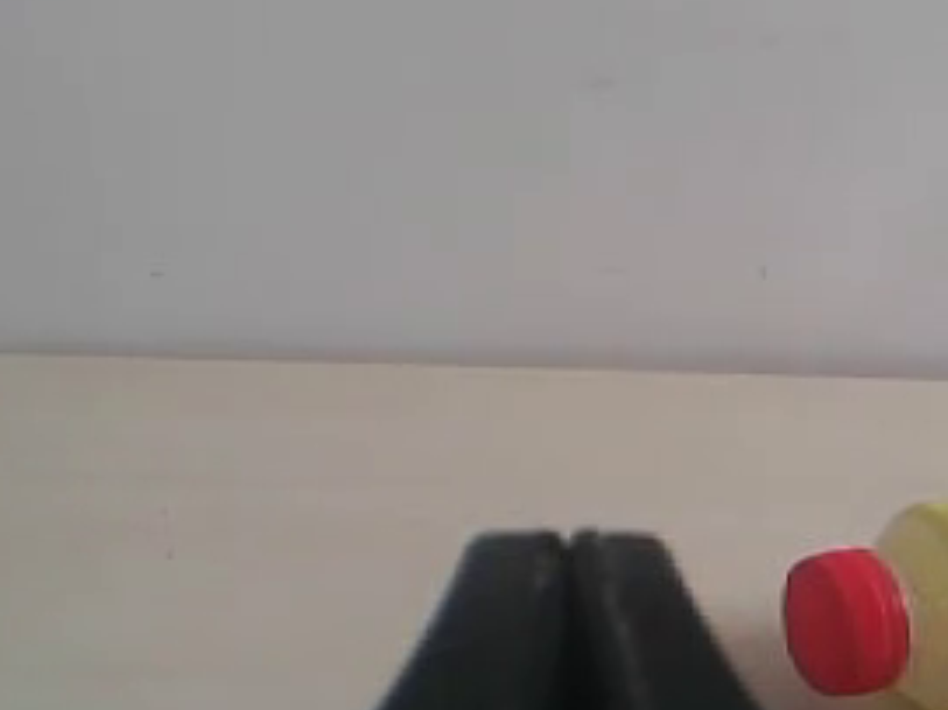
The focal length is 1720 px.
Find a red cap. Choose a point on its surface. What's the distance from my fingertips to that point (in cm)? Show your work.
Where the fingertips would meet: at (587, 660), depth: about 12.0 cm
Red cap: at (844, 620), depth: about 49.1 cm
Ahead = object depth - fingertip depth = 49.1 - 12.0 = 37.1 cm
Right of the fingertips: about 7.8 cm
Down from the fingertips: about 8.7 cm
Straight-line distance = sqrt(ahead^2 + right^2 + down^2) = sqrt(37.1^2 + 7.8^2 + 8.7^2) = 38.9 cm
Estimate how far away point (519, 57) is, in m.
0.686
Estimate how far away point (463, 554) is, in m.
0.580
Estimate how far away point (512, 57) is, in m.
0.686
